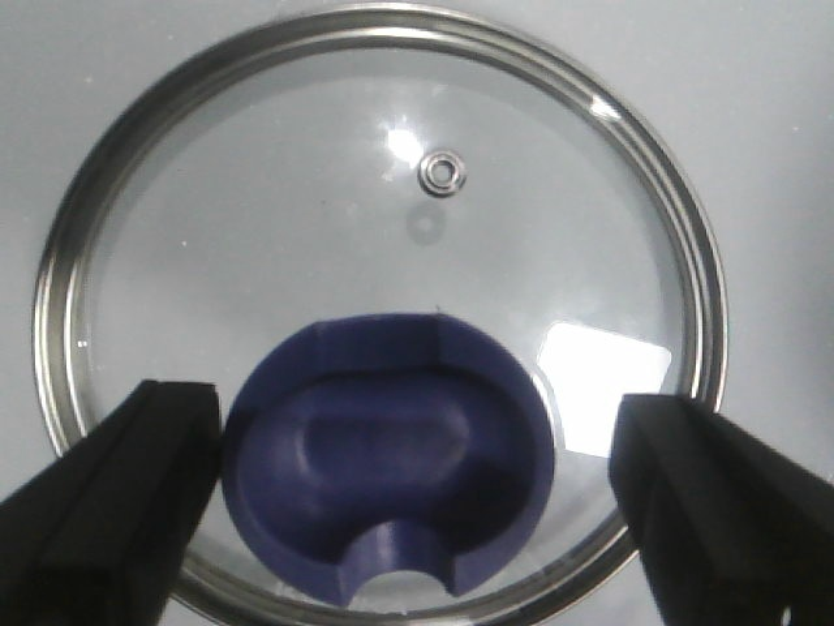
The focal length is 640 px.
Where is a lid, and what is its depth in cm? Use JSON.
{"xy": [276, 192], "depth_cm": 16.3}
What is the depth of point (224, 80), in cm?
15.5
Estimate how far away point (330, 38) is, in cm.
15.3
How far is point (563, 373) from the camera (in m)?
0.177
